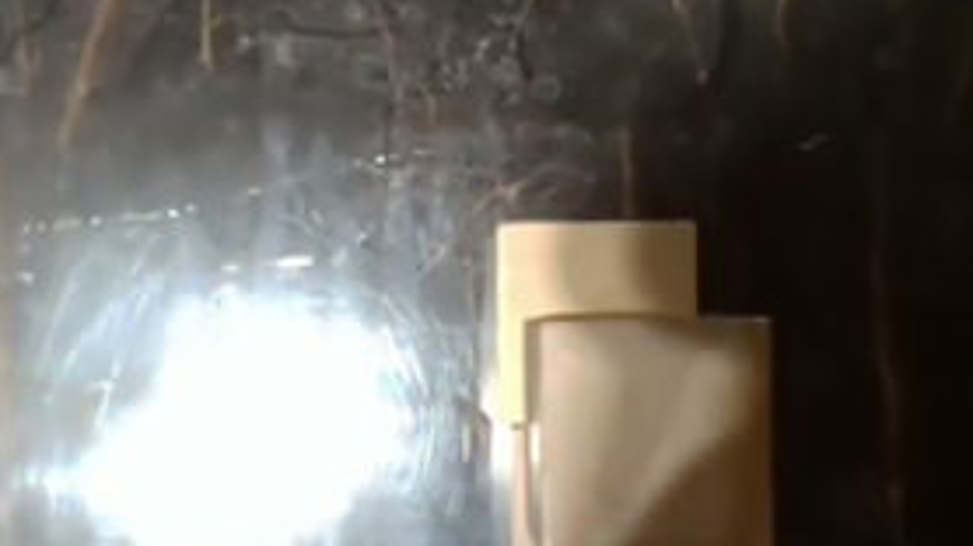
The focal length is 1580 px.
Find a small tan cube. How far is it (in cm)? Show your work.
Position in the image: (652, 390)
Endpoints: (528, 440), (766, 435)
Apparent span = √((766 - 528)² + (440 - 435)²) = 238 px
True span ≈ 3.0 cm
Distance = focal length · true span / apparent span = 1580 · 3.0 / 238 = 19.9 cm
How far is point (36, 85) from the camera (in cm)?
26.5
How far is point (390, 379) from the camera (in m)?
0.26
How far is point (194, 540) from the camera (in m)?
0.26
